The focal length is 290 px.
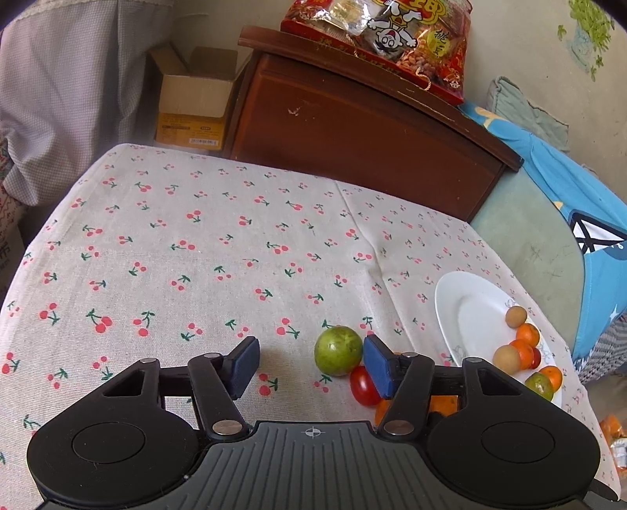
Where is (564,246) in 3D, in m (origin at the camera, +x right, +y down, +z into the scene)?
(0.372, -0.037, 0.315)

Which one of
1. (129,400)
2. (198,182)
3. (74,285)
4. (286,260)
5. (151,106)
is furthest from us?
(151,106)

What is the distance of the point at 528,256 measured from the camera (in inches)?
14.99

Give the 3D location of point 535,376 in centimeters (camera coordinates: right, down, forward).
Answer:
(20.8, 9.9, 20.5)

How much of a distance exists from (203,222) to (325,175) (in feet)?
0.716

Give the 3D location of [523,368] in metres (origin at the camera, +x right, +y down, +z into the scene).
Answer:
(0.202, 0.094, 0.218)

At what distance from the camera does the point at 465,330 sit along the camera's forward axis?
247mm

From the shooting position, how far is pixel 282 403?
0.488 feet

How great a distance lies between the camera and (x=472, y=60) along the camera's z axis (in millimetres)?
576

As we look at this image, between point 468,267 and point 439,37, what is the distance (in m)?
0.457

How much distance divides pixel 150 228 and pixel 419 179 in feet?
1.248

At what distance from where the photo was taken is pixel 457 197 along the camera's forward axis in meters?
0.456

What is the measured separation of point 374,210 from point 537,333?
25.2 cm

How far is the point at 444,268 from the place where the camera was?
0.320 meters

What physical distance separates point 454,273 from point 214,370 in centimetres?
27.9

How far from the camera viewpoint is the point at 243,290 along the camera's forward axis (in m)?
0.197

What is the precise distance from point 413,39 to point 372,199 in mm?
363

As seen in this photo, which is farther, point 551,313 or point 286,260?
point 551,313

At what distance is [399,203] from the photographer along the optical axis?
1.330 ft

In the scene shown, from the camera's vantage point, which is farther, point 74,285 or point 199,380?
point 74,285

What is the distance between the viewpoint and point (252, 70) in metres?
0.291

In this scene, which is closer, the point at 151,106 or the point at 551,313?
the point at 551,313

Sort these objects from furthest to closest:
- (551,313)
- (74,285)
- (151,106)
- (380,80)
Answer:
(151,106) > (551,313) > (380,80) > (74,285)
